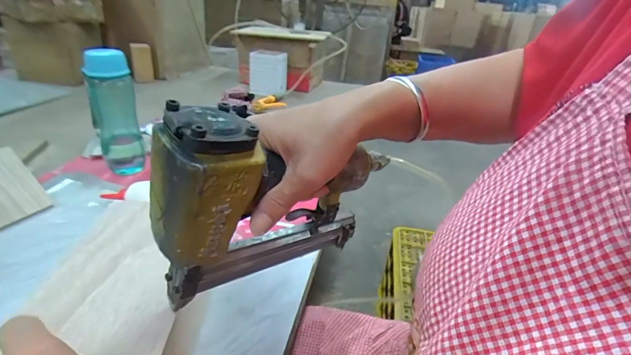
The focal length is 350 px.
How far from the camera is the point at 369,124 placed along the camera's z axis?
0.280m

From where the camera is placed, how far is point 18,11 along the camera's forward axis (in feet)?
3.587

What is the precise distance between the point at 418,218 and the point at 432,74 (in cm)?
154.1

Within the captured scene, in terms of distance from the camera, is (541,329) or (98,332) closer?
(541,329)

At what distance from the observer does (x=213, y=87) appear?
150.3cm

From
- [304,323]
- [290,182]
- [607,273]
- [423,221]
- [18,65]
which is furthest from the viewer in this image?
[423,221]

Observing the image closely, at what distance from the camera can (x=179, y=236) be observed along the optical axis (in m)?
0.224

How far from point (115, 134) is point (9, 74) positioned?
0.969 metres

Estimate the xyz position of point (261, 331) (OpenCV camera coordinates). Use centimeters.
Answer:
(-5.9, 17.0, 38.9)

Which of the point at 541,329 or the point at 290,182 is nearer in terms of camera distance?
the point at 541,329

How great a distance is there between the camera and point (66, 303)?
0.955 feet

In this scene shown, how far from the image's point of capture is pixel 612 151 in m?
0.138

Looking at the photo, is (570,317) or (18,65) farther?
(18,65)

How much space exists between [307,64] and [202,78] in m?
0.465

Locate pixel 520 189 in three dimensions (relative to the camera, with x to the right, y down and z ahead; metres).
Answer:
(0.100, 0.006, 0.173)

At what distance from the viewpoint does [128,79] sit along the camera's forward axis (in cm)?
66.7

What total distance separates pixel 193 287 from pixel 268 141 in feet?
0.430

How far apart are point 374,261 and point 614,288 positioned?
143.4 centimetres

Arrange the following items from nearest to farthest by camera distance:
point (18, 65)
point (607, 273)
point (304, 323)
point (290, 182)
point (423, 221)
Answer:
point (607, 273)
point (290, 182)
point (304, 323)
point (18, 65)
point (423, 221)

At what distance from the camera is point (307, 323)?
0.489 meters

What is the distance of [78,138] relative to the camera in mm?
851

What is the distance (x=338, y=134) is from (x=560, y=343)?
177 mm

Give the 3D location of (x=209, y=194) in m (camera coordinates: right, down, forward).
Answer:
(-0.064, 0.010, 0.213)
